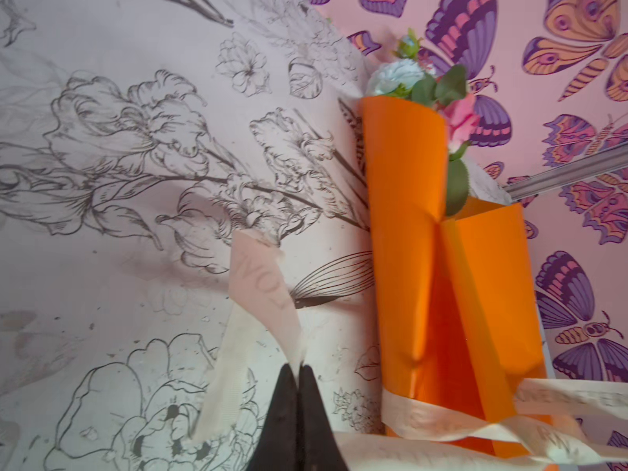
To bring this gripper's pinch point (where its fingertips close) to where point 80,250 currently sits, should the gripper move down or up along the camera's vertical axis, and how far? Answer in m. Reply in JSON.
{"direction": "up", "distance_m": 0.041}

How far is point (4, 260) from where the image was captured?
0.378 feet

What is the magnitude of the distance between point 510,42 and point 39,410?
64.5 centimetres

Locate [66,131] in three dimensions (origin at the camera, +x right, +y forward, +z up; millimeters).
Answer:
(-143, 142, 56)

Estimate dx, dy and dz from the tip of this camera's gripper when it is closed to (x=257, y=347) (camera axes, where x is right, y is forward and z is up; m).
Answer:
(-0.033, 0.091, -0.025)

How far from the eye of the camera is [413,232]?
0.235m

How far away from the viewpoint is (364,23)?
1.316 ft

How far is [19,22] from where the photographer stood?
0.455 ft

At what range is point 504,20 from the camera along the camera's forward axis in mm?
403

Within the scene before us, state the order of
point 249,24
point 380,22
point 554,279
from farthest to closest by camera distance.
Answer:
1. point 554,279
2. point 380,22
3. point 249,24

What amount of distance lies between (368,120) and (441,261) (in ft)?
0.504

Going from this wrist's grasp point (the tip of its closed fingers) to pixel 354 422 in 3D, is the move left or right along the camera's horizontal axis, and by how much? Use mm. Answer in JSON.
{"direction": "right", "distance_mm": 40}

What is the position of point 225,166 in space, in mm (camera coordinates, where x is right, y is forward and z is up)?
(-70, 204, 51)

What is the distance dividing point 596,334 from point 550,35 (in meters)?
0.563

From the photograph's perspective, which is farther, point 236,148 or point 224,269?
point 236,148

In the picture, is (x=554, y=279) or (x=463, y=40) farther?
(x=554, y=279)

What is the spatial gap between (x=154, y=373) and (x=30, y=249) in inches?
3.39

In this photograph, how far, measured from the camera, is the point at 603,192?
0.652 metres

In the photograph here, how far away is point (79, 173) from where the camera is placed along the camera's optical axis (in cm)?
14.2

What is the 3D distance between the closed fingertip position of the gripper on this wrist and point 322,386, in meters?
0.135

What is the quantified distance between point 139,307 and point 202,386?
0.058 meters

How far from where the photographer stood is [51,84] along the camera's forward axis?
0.142m

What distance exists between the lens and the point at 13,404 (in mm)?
108

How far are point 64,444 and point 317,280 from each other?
0.176 metres

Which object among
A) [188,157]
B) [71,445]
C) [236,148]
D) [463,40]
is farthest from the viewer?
[463,40]

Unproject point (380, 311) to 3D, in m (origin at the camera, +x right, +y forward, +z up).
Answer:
(0.058, 0.238, -0.062)

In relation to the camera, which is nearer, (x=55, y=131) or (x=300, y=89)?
(x=55, y=131)
